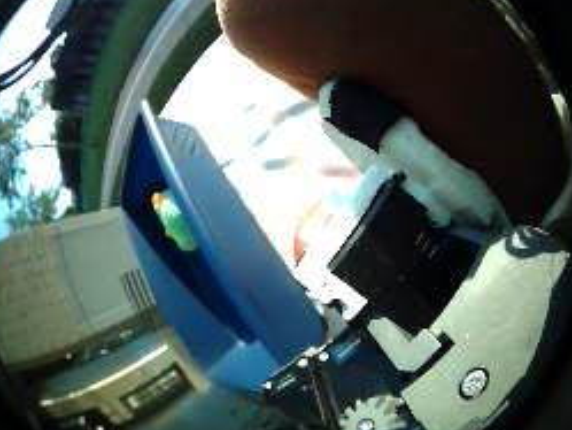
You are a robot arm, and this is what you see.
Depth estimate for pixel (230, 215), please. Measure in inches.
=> 7.0 inches
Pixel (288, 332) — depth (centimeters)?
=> 13.9 centimeters
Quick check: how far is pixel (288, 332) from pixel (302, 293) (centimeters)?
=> 5.8 centimeters
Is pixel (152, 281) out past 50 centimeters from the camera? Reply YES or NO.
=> NO
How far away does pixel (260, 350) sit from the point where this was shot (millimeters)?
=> 230 millimeters
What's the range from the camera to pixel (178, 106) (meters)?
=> 0.262 meters
